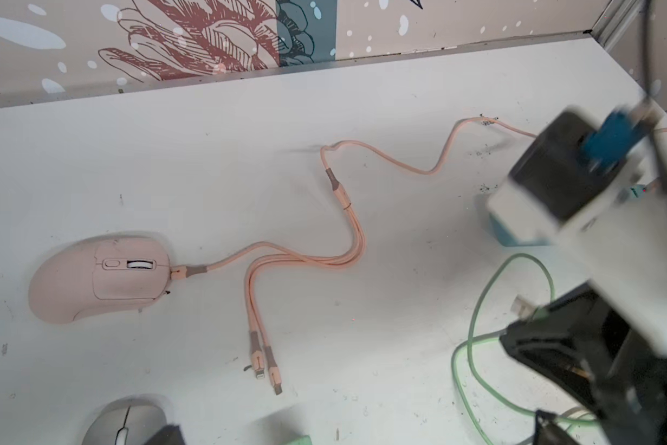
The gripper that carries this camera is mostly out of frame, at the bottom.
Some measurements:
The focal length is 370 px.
- How far to the left or right of where the gripper is pointing is the plugged-in pink mouse seen at (97, 279)? Reply in plain English.
- Looks like 0.211 m left.
- Would moving the gripper 0.35 m in its pointing direction leave it still before the plugged-in pink mouse seen at (97, 279)?
- no
